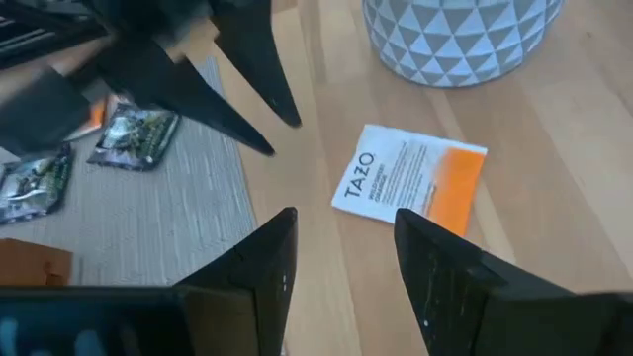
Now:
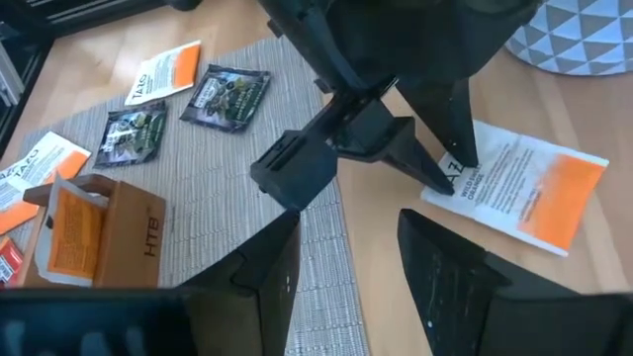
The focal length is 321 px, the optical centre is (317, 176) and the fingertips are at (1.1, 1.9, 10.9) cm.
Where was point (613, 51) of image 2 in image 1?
[460, 65]
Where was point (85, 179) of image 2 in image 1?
out of view
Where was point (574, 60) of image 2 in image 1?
[435, 73]
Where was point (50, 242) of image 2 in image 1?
out of view
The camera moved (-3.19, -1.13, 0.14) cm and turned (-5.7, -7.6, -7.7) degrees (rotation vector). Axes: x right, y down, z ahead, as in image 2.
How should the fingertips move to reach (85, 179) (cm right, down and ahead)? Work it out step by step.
Match in image 1: out of view, so can't triangulate
Estimated depth ≈ 22.4 cm
Right of the camera ≈ -16.4 cm
Down from the camera ≈ 0.2 cm
Offset = (right, down, depth) - fingertips = (-16.4, 0.2, 22.4) - (1.1, 1.9, 10.9) = (-17.5, -1.7, 11.5) cm
Between the fingers? no
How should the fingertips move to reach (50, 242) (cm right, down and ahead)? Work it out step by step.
Match in image 1: out of view, so can't triangulate
Estimated depth ≈ 18.3 cm
Right of the camera ≈ -15.4 cm
Down from the camera ≈ 3.8 cm
Offset = (right, down, depth) - fingertips = (-15.4, 3.8, 18.3) - (1.1, 1.9, 10.9) = (-16.5, 1.9, 7.4) cm
Between the fingers? no
